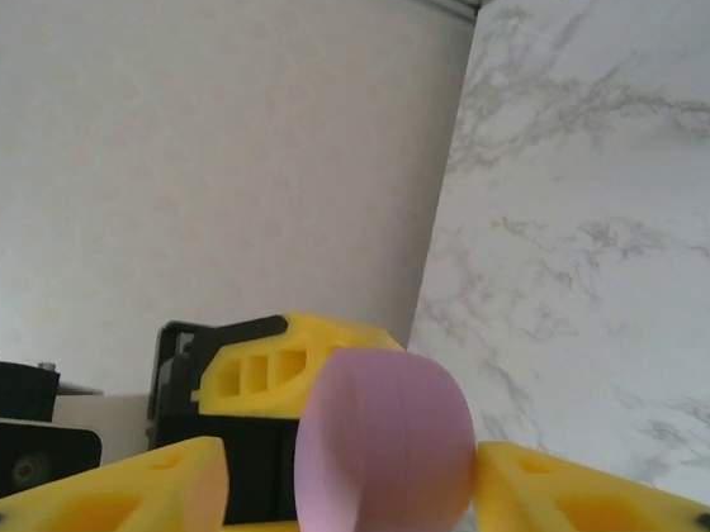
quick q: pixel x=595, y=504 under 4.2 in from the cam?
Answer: Yes
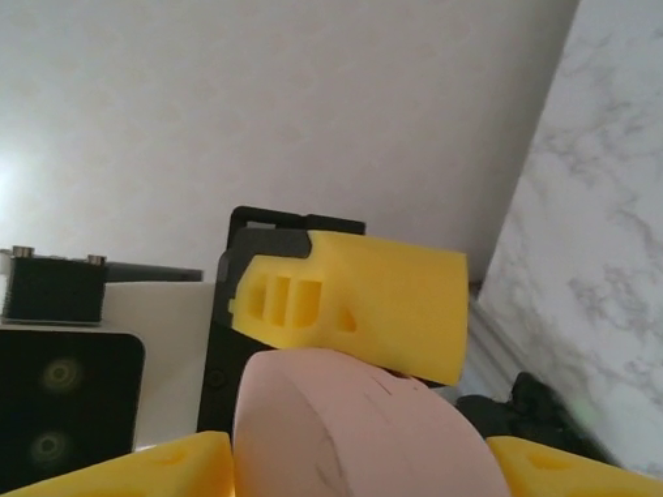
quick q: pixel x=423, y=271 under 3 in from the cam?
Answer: No
